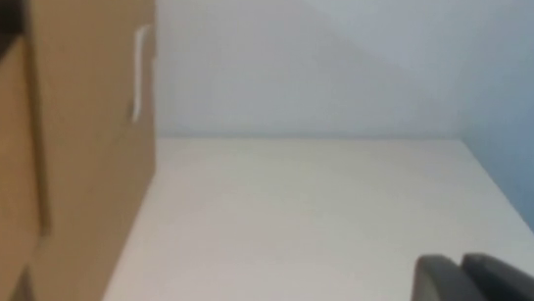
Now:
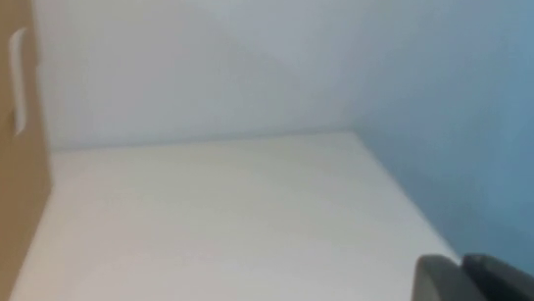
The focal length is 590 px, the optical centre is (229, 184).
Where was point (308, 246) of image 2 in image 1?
[406, 256]
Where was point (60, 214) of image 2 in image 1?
[162, 198]
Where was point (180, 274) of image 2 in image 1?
[275, 270]
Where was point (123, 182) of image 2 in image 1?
[223, 172]
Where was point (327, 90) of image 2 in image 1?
[438, 95]
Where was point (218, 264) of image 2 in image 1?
[312, 264]
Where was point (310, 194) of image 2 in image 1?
[411, 202]
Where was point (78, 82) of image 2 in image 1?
[188, 71]
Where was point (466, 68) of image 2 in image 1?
out of view
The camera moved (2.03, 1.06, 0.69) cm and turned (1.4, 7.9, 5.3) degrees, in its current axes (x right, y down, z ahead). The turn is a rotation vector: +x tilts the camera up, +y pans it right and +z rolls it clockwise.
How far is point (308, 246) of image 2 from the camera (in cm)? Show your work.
In image 1: (406, 256)
Lens distortion: small
Corrected for the turn = (406, 256) rotated by (-1.4, -7.9, -5.3) degrees = (327, 256)
Shift in x = 327 - 308 = 19 px
Pixels from centre = 327 - 229 = 98 px
Depth = (focal length × move right - pixels from centre × move ahead) / shift = (590 × 2.03 - 98 × 0.69) / 19 = (1197.7 - 67.62) / 19 = 1130.08 / 19 = 59.5 cm
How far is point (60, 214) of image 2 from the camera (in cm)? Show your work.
In image 1: (162, 198)
Lens distortion: small
Corrected for the turn = (162, 198) rotated by (-1.4, -7.9, -5.3) degrees = (80, 223)
Shift in x = 80 - 60 = 20 px
Pixels from centre = 80 - 229 = -149 px
Depth = (focal length × move right - pixels from centre × move ahead) / shift = (590 × 2.03 - (-149) × 0.69) / 20 = (1197.7 - (-102.81)) / 20 = 1300.51 / 20 = 65.0 cm
